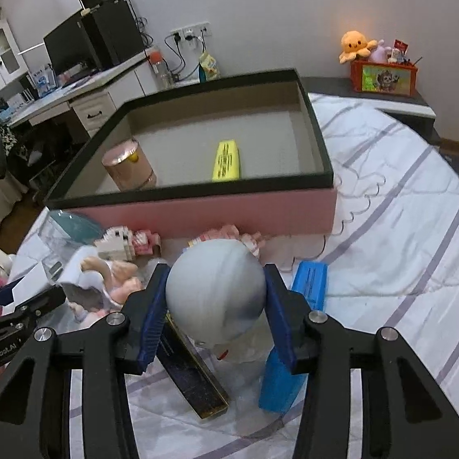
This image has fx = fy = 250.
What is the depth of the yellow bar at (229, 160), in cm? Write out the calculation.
Real span ≈ 2.6 cm
Edge pixels: (214, 160), (239, 160)
Apparent span = 239 − 214 = 25 px
Depth = focal length × real span ÷ apparent span = 250 × 2.6 ÷ 25 = 26.0 cm
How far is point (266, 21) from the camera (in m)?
1.016
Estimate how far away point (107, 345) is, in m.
0.061
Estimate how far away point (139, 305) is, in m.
0.084
